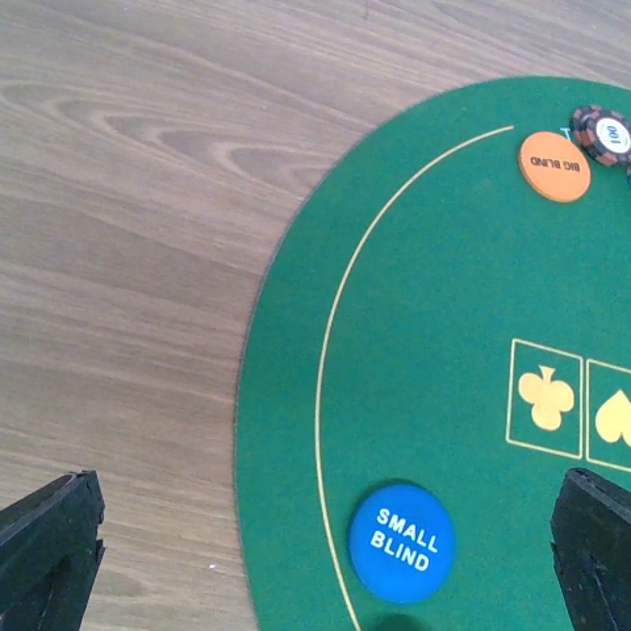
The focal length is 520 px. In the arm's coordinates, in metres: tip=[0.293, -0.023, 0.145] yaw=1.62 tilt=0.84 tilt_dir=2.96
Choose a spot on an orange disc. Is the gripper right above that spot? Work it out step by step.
Orange disc: at (555, 167)
Going straight down, the gripper lands at: (246, 512)
Gap right in the picture ≈ 0.181 m
Gap up in the picture ≈ 0.199 m
Picture right, in the arm's axes = (cos(yaw), sin(yaw)) = (cos(1.62), sin(1.62)) = (-0.049, 0.999)
Picture up, in the arm's axes = (-sin(yaw), cos(yaw)) = (-0.999, -0.049)
Move = gap right * picture right + gap up * picture up = 0.181 * (-0.049, 0.999) + 0.199 * (-0.999, -0.049) = (-0.208, 0.171) m
New position = tip + move = (0.293, -0.023) + (-0.208, 0.171) = (0.085, 0.148) m
Length of the move = sqrt((-0.208)^2 + 0.171^2) = 0.269 m
Lined up (within 0.02 m)? 0.269 >= 0.02, so no
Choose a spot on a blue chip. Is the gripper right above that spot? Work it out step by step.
Blue chip: at (400, 529)
Going straight down, the gripper lands at: (246, 512)
Gap right in the picture ≈ 0.068 m
Gap up in the picture ≈ -0.007 m
Picture right, in the arm's axes = (cos(yaw), sin(yaw)) = (cos(1.62), sin(1.62)) = (-0.049, 0.999)
Picture up, in the arm's axes = (-sin(yaw), cos(yaw)) = (-0.999, -0.049)
Move = gap right * picture right + gap up * picture up = 0.068 * (-0.049, 0.999) + (-0.007) * (-0.999, -0.049) = (0.004, 0.068) m
New position = tip + move = (0.293, -0.023) + (0.004, 0.068) = (0.297, 0.045) m
Length of the move = sqrt(0.004^2 + 0.068^2) = 0.068 m
Lined up (within 0.02 m)? 0.068 >= 0.02, so no
